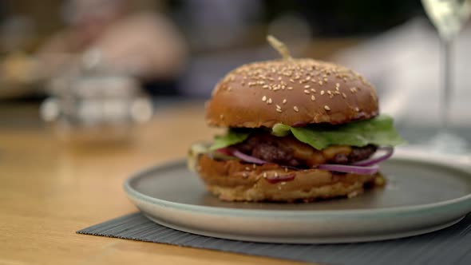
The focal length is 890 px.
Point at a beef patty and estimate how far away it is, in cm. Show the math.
Position in the image: (299, 151)
Opposite edges: (234, 146), (370, 156)
Apparent size = √((370 − 234)² + (156 − 146)²) = 136 px
Actual size ≈ 8.3 cm
Depth = focal length × actual size / apparent size = 890 × 8.3 / 136 = 54.3 cm
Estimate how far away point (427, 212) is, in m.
0.455
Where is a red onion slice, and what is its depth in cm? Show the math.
Position in the image: (350, 168)
Opposite edges: (317, 167), (377, 170)
Apparent size = √((377 − 317)² + (170 − 167)²) = 60 px
Actual size ≈ 3.7 cm
Depth = focal length × actual size / apparent size = 890 × 3.7 / 60 = 54.9 cm
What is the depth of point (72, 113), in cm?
88.3
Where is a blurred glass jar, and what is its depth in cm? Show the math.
Position in the image: (95, 106)
Opposite edges: (41, 105), (152, 106)
Apparent size = √((152 − 41)² + (106 − 105)²) = 111 px
Actual size ≈ 11.2 cm
Depth = focal length × actual size / apparent size = 890 × 11.2 / 111 = 89.8 cm
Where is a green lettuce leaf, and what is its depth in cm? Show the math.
Position in the image: (328, 134)
Opposite edges: (215, 139), (397, 132)
Apparent size = √((397 − 215)² + (139 − 132)²) = 182 px
Actual size ≈ 11.3 cm
Depth = focal length × actual size / apparent size = 890 × 11.3 / 182 = 55.3 cm
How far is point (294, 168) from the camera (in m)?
0.531
